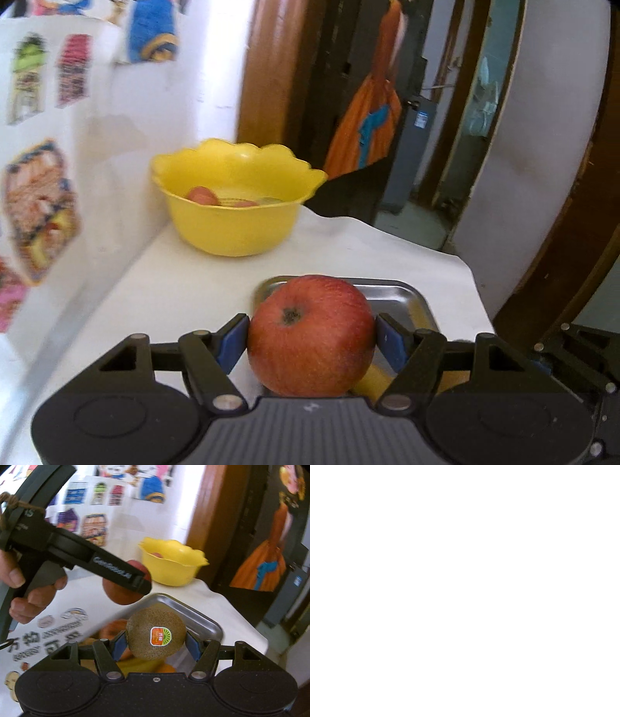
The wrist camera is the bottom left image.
Comparing the kiwi @ (155, 635) with the steel tray @ (193, 612), the nearer to the camera is the kiwi.
The spot at pixel (86, 580) has a depth from the camera of 0.381 m.
The nearer to the camera, of the spot at pixel (137, 651) and the spot at pixel (86, 538), is the spot at pixel (137, 651).
Going straight from the kiwi @ (155, 635) to the steel tray @ (193, 612) covers 0.233 m.
The spot at pixel (233, 489) lies at a distance from the spot at pixel (86, 580) of about 0.601 m.
Of the spot at pixel (233, 489) and the spot at pixel (242, 702), the more distant from the viewpoint is the spot at pixel (233, 489).
In camera coordinates, the spot at pixel (51, 606) has a depth of 0.277 m.
